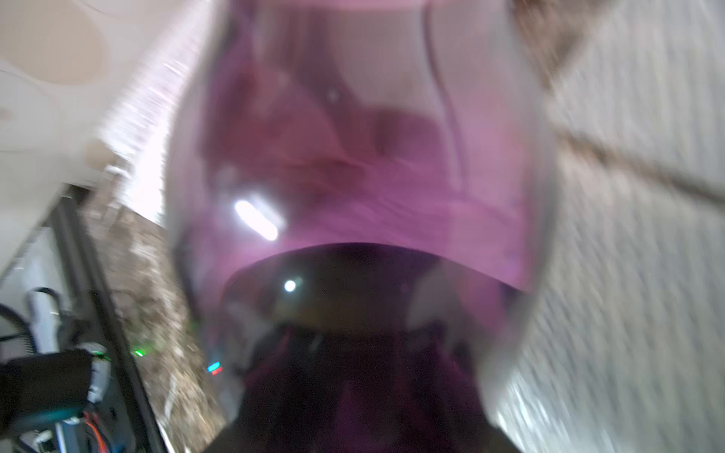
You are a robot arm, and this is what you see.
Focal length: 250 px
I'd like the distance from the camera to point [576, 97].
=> 16.9cm
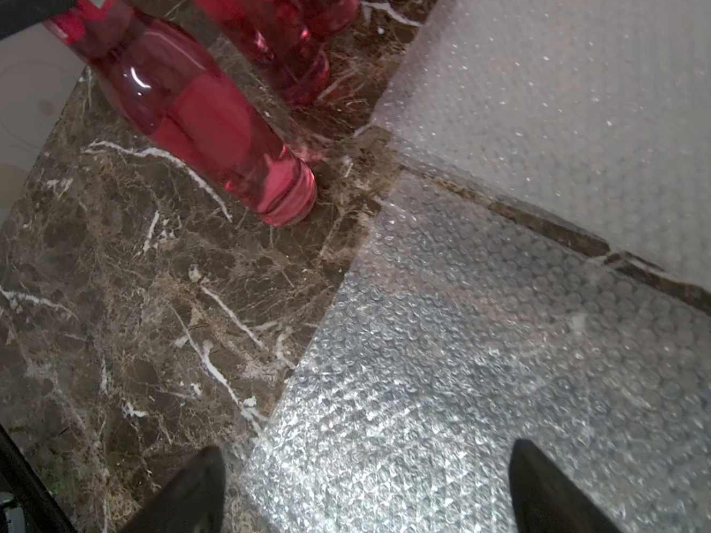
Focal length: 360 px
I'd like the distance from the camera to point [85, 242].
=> 39.1cm
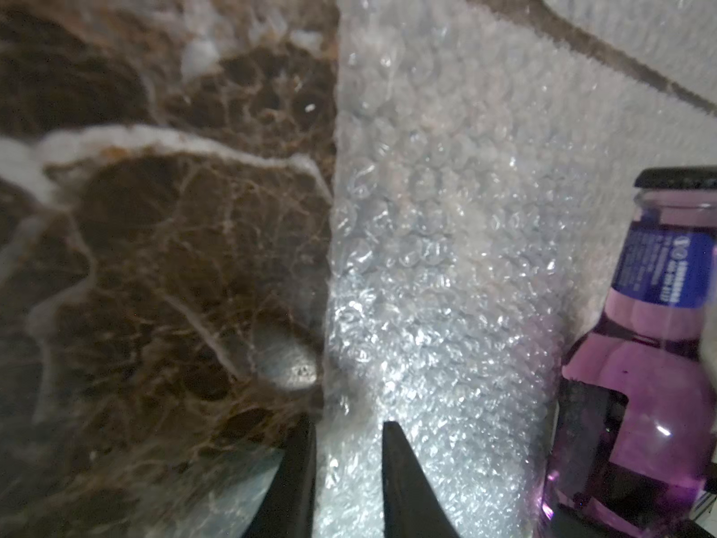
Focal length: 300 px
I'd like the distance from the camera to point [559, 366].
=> 16.3cm
